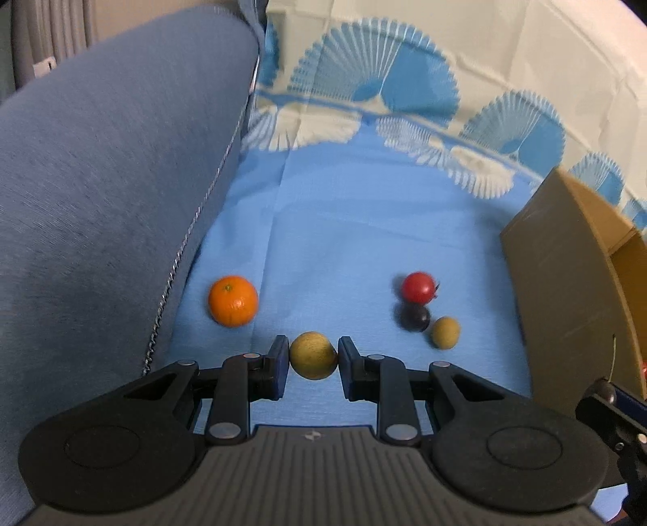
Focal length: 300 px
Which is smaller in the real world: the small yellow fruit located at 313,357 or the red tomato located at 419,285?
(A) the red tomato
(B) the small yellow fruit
(B)
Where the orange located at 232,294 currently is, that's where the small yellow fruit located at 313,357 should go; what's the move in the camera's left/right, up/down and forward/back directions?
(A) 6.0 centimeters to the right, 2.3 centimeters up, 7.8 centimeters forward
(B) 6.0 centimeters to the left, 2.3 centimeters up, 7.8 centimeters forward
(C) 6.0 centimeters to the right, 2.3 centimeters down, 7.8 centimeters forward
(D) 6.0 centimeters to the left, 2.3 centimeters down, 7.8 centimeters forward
(B)
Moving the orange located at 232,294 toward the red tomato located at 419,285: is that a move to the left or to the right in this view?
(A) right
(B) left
(A)
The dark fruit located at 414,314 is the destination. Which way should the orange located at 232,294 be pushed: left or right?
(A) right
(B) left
(A)
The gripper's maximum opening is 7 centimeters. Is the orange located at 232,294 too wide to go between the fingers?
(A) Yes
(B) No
(B)
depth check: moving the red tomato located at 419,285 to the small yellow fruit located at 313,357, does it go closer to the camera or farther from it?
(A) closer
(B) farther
(A)
